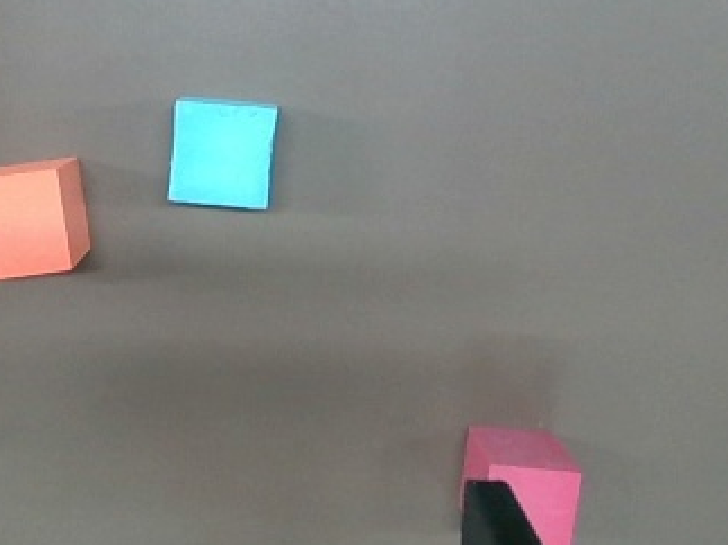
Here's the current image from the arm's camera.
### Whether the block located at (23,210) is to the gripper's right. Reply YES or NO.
NO.

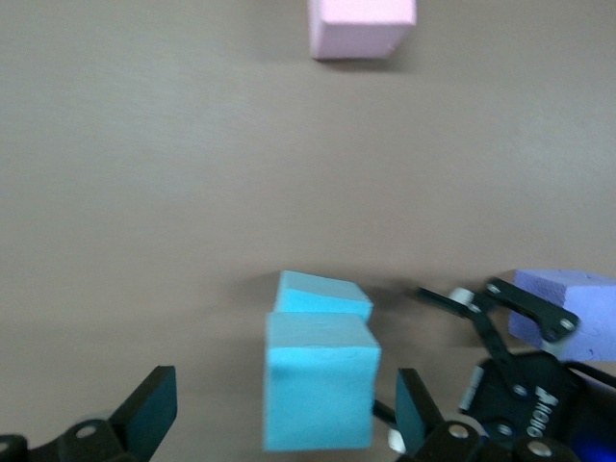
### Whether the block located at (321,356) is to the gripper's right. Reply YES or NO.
YES.

